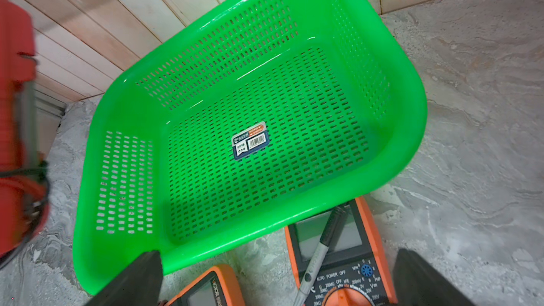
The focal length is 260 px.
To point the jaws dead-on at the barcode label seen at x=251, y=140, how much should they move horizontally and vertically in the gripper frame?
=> left by 41 mm and down by 91 mm
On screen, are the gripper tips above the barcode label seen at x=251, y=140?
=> no
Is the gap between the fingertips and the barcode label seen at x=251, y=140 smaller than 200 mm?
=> no
